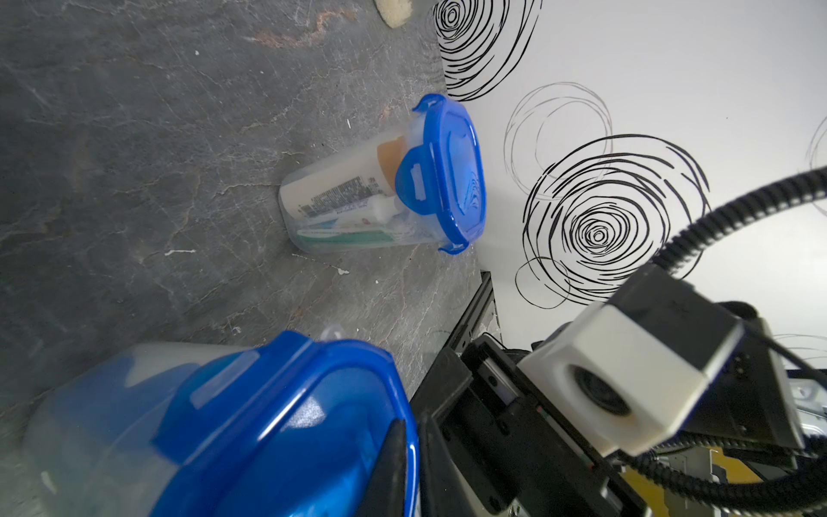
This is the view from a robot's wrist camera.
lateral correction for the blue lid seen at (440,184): Right.
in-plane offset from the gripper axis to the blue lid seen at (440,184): 1.6 cm to the right; 5.3 cm up.
